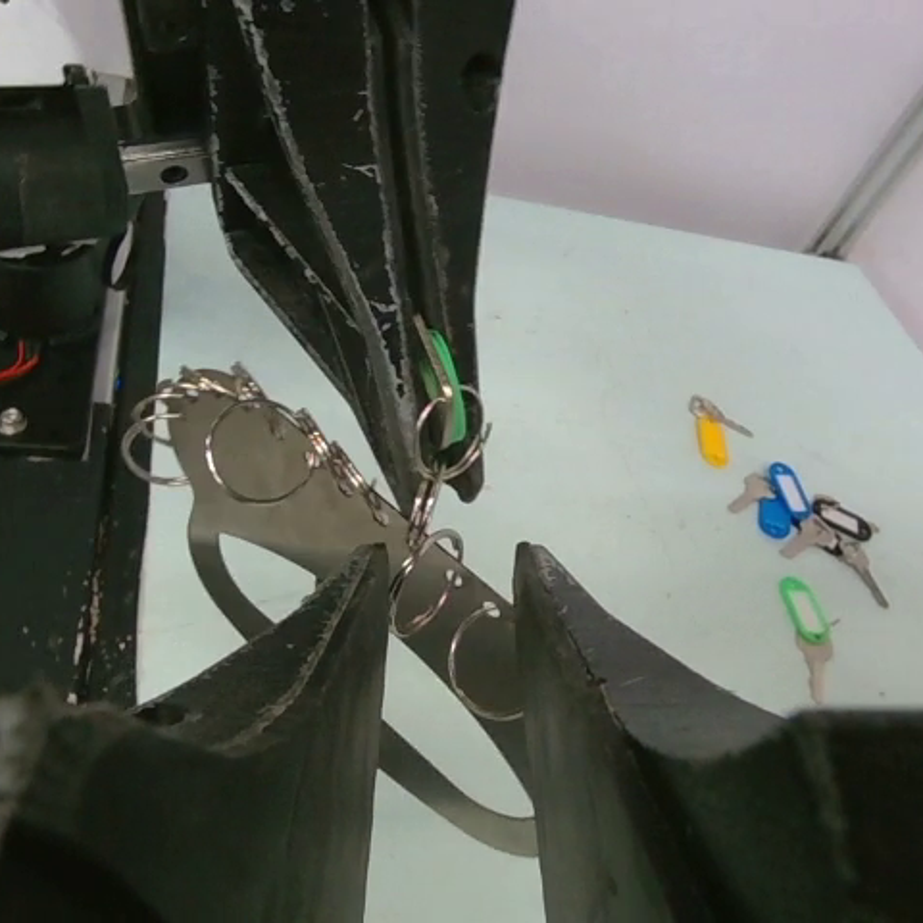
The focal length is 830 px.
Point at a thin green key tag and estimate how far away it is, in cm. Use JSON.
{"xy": [802, 600], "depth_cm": 52.7}
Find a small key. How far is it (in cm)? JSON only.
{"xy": [756, 485], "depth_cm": 58.9}
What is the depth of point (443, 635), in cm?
16.5
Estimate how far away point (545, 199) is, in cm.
84.1
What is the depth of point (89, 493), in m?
0.421
